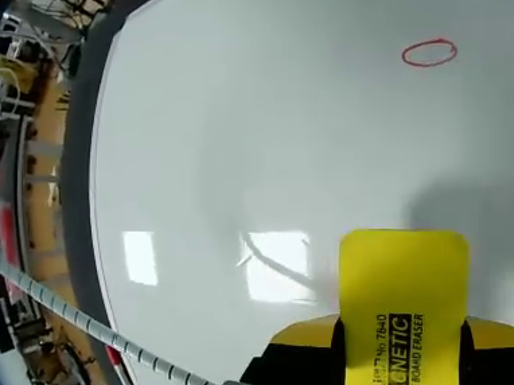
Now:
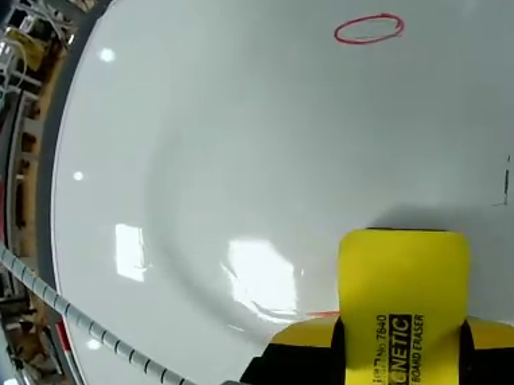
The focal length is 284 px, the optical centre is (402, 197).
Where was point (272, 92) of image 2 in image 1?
[356, 107]
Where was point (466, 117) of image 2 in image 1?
[509, 125]
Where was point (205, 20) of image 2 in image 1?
[264, 37]
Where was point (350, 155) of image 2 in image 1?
[430, 157]
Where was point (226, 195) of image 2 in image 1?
[325, 195]
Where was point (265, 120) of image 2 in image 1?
[354, 131]
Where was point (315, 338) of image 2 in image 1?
on the gripper
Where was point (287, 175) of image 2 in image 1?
[380, 175]
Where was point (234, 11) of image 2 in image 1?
[296, 30]
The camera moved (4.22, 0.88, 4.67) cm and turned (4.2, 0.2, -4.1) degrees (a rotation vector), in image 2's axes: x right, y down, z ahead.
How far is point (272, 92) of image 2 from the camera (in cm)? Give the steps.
Match in image 1: (356, 107)
Lens distortion: too large to triangulate
Estimated depth ≈ 13.2 cm
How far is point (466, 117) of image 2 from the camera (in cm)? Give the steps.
Match in image 1: (509, 125)
Lens distortion: too large to triangulate
Estimated depth ≈ 13.3 cm
